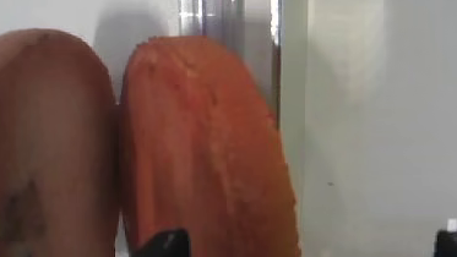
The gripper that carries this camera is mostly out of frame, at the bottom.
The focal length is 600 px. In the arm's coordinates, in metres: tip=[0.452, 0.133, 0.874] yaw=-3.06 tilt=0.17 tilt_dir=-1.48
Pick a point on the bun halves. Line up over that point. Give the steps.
Bun halves: pixel (108, 204)
Where the gripper would land: (310, 227)
Gap right in the image: about -0.063 m
Gap up in the image: about -0.013 m, after correcting for the viewing angle (in raw pixels, the point is above the landing spot)
Image right, in the arm's axes = (cos(yaw), sin(yaw)) = (cos(-3.06), sin(-3.06)) = (-0.997, -0.082)
Image up, in the arm's axes = (-sin(yaw), cos(yaw)) = (0.082, -0.997)
Move = gap right * image right + gap up * image up = -0.063 * (-0.997, -0.082) + (-0.013) * (0.082, -0.997) = (0.062, 0.018) m
Target = tip + move = (0.452, 0.133) + (0.062, 0.018) = (0.514, 0.151) m
Length of the move = sqrt(0.062^2 + 0.018^2) = 0.065 m
Already lined up (within 0.02 m)? 0.065 >= 0.02, so no
